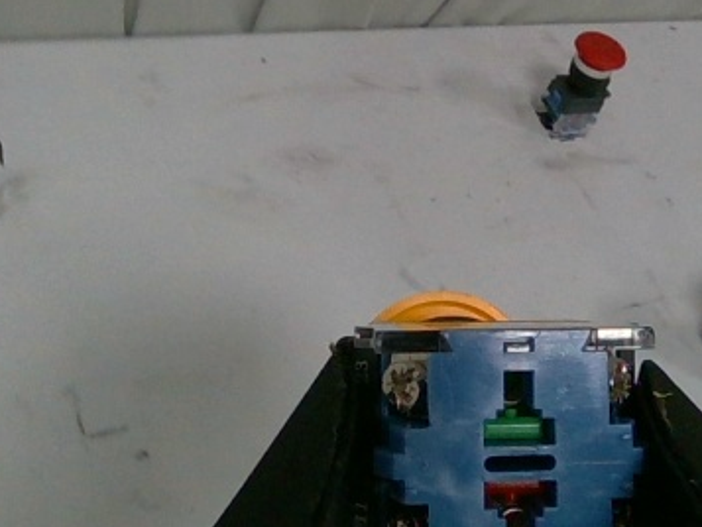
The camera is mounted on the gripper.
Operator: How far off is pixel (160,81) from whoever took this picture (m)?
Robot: 0.519
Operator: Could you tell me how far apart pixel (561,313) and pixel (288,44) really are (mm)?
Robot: 275
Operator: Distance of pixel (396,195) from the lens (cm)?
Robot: 50.5
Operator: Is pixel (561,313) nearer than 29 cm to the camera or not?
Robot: No.
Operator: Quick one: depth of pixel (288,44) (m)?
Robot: 0.568
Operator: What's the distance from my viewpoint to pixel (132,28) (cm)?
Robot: 52.8
